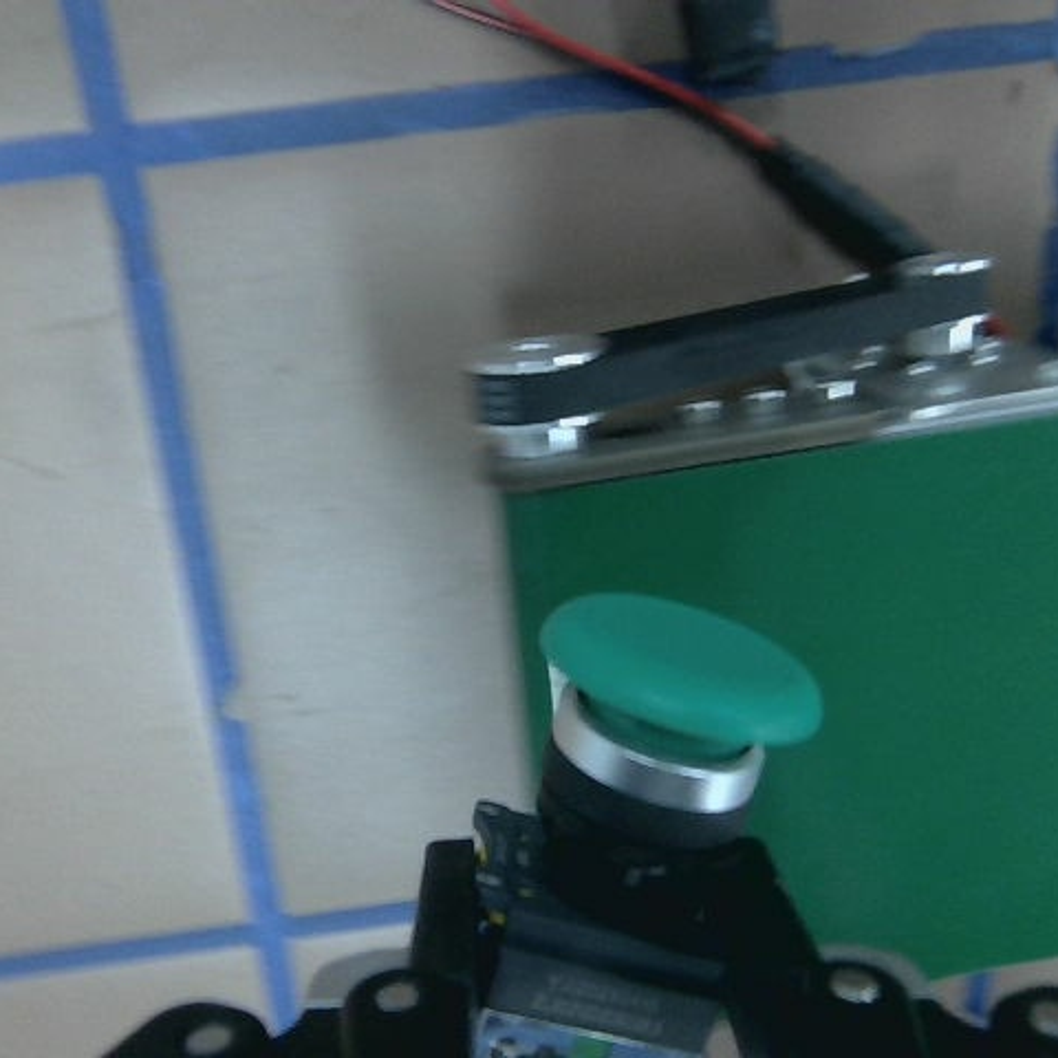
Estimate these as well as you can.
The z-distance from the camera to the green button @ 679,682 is 14.5 centimetres.
